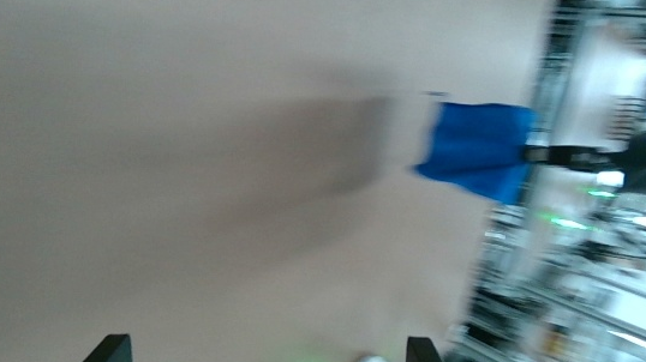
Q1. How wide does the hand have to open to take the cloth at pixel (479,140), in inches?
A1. 4.7

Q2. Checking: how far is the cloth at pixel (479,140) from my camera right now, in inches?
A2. 24.2

